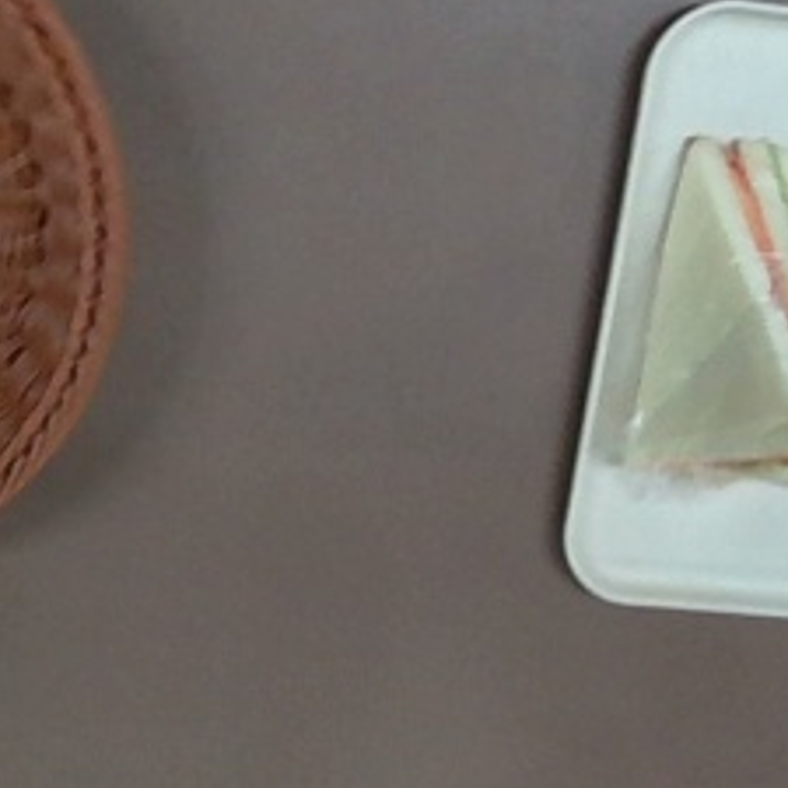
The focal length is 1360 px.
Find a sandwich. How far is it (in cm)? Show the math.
Location: (754, 390)
Opposite edges: (753, 475), (782, 147)
Size in the image = sqrt((782 - 753)^2 + (475 - 147)^2) = 329 px
Physical size ≈ 13.9 cm
Distance from the camera = focal length * physical size / size in the image = 1360 * 13.9 / 329 = 57.5 cm
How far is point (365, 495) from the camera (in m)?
0.609
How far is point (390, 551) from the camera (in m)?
0.616
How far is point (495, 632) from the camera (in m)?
0.627
